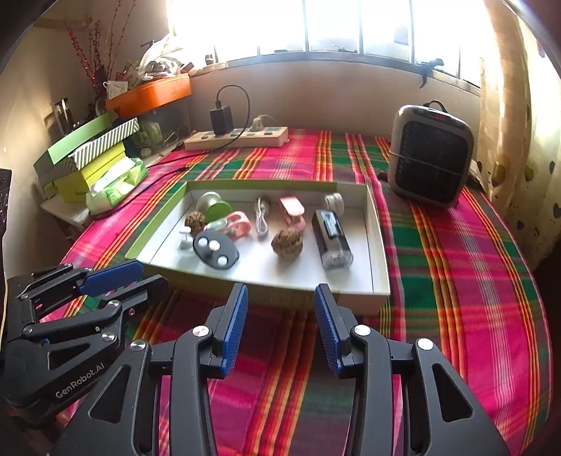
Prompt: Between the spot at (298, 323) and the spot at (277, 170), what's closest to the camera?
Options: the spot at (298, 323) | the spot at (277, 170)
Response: the spot at (298, 323)

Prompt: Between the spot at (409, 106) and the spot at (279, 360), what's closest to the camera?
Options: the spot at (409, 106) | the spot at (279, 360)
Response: the spot at (279, 360)

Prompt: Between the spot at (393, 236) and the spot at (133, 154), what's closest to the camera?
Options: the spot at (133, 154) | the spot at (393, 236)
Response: the spot at (393, 236)

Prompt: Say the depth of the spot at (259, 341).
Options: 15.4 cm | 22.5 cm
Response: 15.4 cm

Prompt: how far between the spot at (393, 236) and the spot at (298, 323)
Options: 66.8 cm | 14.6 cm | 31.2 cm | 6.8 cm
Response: 14.6 cm

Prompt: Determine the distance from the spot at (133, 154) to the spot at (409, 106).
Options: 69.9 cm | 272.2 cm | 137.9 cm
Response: 69.9 cm

